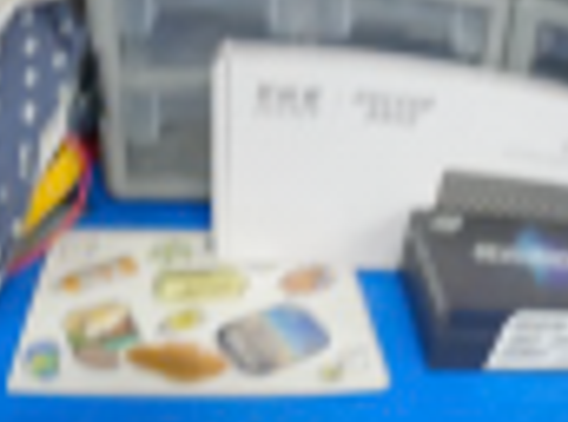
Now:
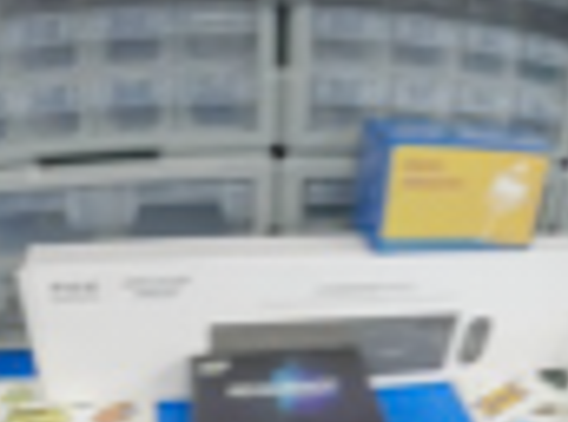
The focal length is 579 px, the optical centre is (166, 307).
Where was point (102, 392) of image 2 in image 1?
[292, 249]
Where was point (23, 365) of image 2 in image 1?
[173, 216]
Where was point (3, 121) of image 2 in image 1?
out of view
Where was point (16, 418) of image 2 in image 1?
[171, 280]
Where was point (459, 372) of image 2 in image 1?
out of view
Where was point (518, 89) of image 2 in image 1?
out of view
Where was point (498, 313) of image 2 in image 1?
out of view
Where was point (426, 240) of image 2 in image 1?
out of view
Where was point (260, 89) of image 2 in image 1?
out of view
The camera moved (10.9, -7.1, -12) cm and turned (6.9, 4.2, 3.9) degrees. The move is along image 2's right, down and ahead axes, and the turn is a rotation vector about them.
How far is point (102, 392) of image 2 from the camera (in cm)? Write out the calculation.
In image 1: (292, 249)
Lens distortion: small
With the camera's turn undone = (292, 249) rotated by (-6.9, -4.2, -3.9) degrees = (246, 312)
Shift in x = 246 − 102 = 144 px
Pixels from centre = 246 − 166 = 80 px
Depth = (focal length × move right − pixels from centre × move ahead) ÷ shift = (579 × 10.9 − 80 × (-12)) ÷ 144 = (6311.1 − (-960)) ÷ 144 = 7271.1 ÷ 144 = 50.5 cm
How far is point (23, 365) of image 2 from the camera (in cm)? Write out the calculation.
In image 1: (173, 216)
Lens distortion: small
With the camera's turn undone = (173, 216) rotated by (-6.9, -4.2, -3.9) degrees = (127, 287)
Shift in x = 127 − 23 = 104 px
Pixels from centre = 127 − 166 = -39 px
Depth = (focal length × move right − pixels from centre × move ahead) ÷ shift = (579 × 10.9 − (-39) × (-12)) ÷ 104 = (6311.1 − 468) ÷ 104 = 5843.1 ÷ 104 = 56.2 cm
